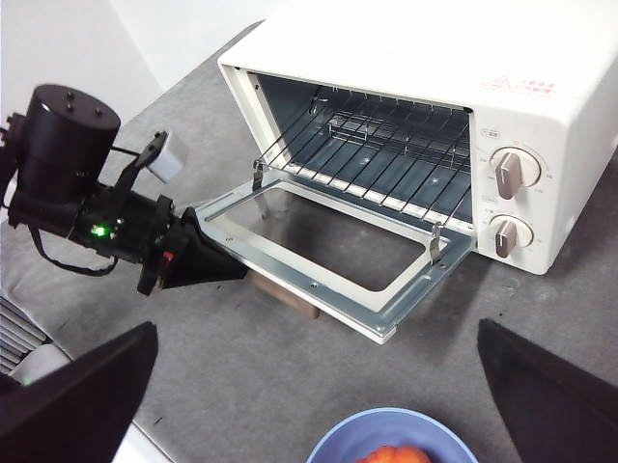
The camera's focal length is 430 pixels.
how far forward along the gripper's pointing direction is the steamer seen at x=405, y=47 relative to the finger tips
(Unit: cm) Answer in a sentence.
The remaining forward travel before the fingers are even with the steamer seen at x=405, y=47 is 30.2 cm.
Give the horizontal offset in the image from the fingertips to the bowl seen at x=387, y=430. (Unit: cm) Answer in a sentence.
Laterally, the bowl seen at x=387, y=430 lies away from the gripper tips by 5.5 cm right.
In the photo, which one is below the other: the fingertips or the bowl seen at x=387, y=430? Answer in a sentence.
In the photo, the bowl seen at x=387, y=430 is below the fingertips.
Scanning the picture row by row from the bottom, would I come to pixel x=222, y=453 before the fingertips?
Yes.
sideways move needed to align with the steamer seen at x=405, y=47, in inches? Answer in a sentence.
Measured left/right from the fingertips, the steamer seen at x=405, y=47 sits 3.0 in right.
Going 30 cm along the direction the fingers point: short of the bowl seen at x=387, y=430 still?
no
